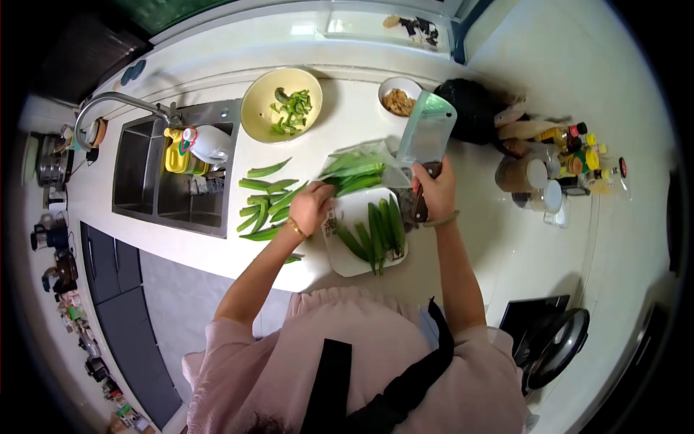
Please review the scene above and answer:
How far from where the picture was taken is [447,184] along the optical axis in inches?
12.99

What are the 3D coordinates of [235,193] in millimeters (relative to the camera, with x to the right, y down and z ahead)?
(-306, -71, 564)

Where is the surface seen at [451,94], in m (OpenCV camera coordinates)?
(0.245, -0.286, 0.411)

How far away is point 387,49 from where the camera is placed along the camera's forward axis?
1.297 feet

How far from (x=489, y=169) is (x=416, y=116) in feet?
1.078

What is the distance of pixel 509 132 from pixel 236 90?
779 mm

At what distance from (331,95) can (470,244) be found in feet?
1.806

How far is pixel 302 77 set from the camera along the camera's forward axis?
0.512 m

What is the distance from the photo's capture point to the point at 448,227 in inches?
13.00

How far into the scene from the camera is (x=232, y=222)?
570 millimetres

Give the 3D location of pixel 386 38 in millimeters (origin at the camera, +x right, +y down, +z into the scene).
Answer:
(92, -396, 364)

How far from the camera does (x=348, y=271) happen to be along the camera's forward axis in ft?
1.707

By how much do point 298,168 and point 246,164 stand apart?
15.2cm

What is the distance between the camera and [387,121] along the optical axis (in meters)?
0.529

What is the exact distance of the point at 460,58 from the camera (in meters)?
0.338

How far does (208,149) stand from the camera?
538 millimetres

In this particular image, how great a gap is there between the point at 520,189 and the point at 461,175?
0.180m

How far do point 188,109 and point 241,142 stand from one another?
0.302 m
